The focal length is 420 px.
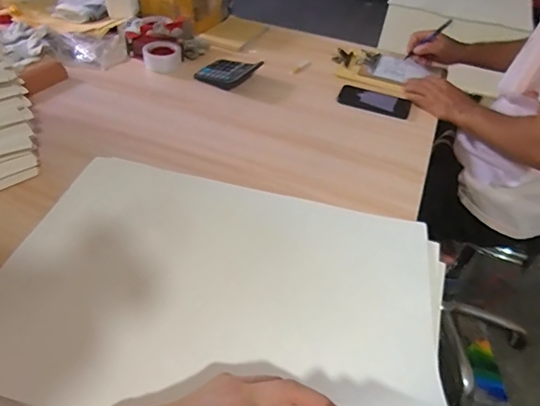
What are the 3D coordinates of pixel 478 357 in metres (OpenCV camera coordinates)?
(0.693, 0.518, 1.477)

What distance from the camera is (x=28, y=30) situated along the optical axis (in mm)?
1135

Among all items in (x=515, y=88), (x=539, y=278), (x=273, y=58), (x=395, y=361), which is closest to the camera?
(x=395, y=361)

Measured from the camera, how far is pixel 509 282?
178.9 cm

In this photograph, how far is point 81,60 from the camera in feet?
3.490

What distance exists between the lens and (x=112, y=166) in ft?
2.123

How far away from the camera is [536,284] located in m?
1.689

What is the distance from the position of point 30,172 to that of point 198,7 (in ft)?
2.338

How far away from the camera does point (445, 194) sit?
102.4 cm

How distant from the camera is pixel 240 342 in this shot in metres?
0.498

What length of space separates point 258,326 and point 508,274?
5.370 ft

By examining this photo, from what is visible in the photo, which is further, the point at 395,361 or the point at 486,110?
the point at 486,110

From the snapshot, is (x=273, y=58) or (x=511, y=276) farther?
(x=511, y=276)

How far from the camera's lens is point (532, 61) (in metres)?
0.746

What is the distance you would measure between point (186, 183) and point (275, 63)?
0.595 m

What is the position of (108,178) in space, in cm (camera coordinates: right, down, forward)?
(-24.3, -3.7, 61.9)

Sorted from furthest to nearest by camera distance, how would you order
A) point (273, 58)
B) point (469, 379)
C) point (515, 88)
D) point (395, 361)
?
point (469, 379) → point (273, 58) → point (515, 88) → point (395, 361)

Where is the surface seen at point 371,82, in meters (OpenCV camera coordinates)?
(0.257, -0.307, 1.106)

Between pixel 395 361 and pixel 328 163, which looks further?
pixel 328 163

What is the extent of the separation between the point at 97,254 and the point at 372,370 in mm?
358

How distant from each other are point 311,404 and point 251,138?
59.1 centimetres

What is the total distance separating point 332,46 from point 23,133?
2.799 ft

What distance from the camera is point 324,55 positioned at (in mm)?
1176
